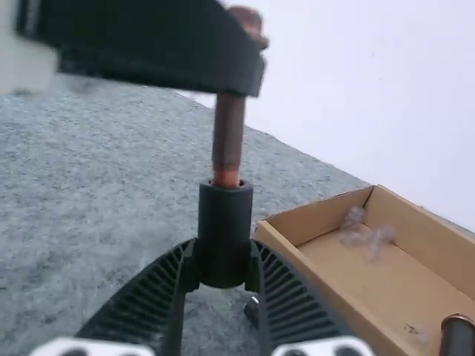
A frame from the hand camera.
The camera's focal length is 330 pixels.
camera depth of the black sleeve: 11.3 cm.
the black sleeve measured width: 1.9 cm.
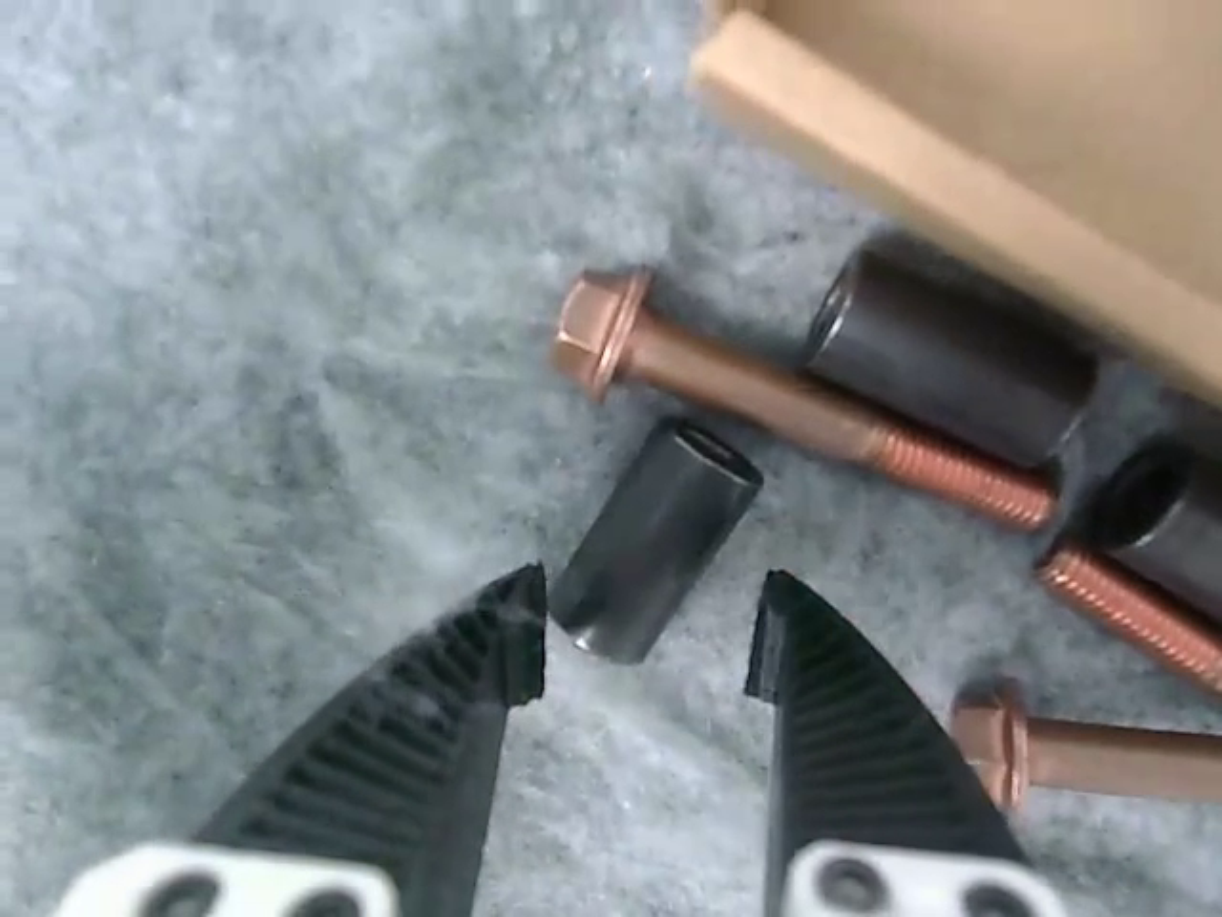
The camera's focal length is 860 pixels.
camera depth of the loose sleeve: 12.5 cm.
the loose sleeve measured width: 1.7 cm.
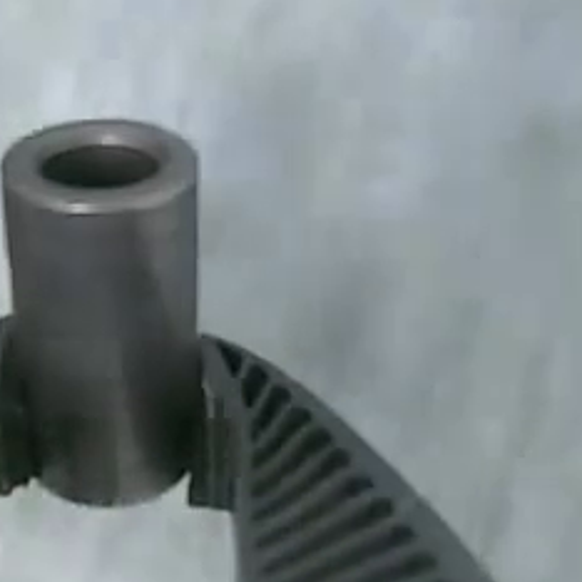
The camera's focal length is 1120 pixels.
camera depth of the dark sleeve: 10.2 cm.
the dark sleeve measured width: 1.8 cm.
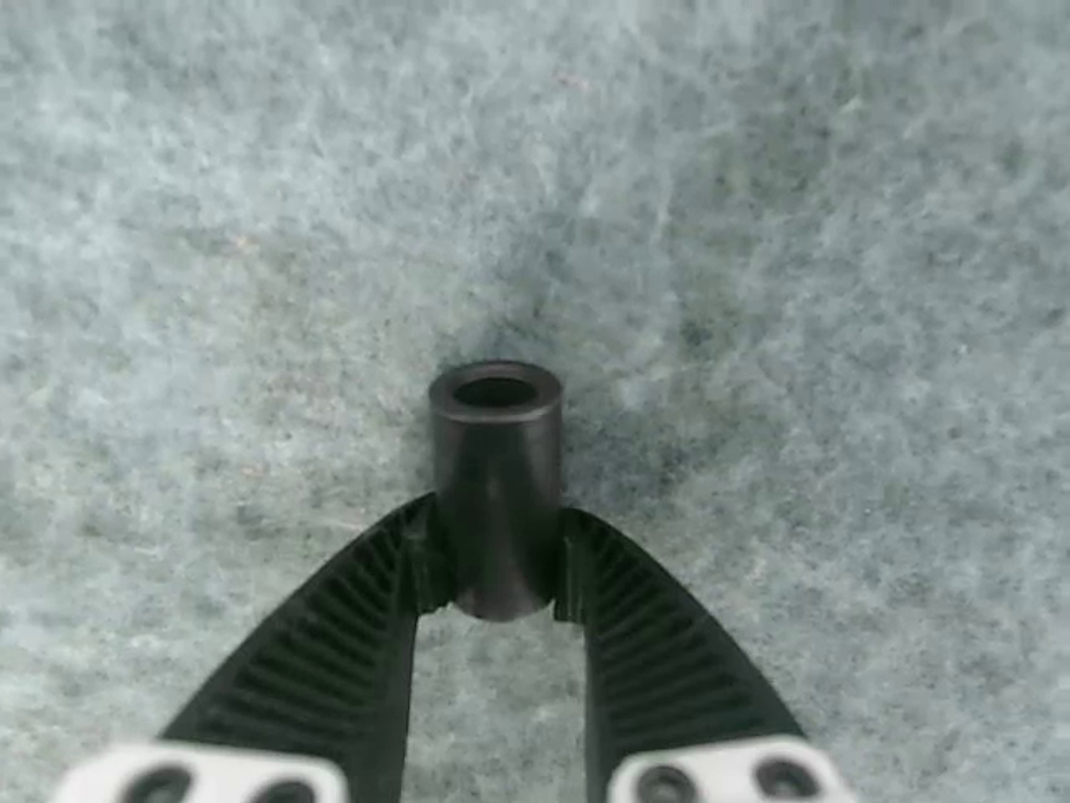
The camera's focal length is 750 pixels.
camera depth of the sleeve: 10.3 cm.
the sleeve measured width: 1.8 cm.
